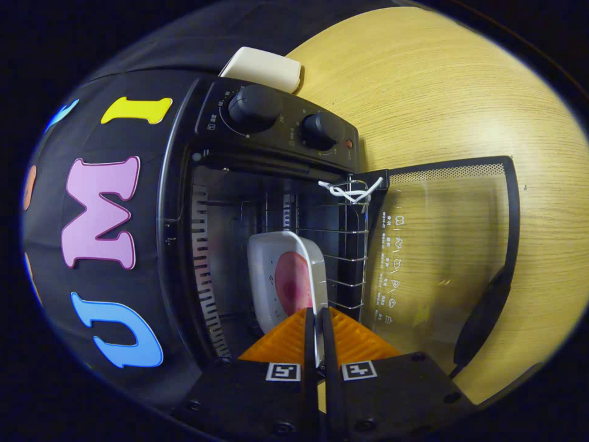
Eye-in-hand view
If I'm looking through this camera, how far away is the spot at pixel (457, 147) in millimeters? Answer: 128
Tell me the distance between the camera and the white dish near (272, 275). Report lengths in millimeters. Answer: 218
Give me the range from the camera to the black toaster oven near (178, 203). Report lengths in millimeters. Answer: 100
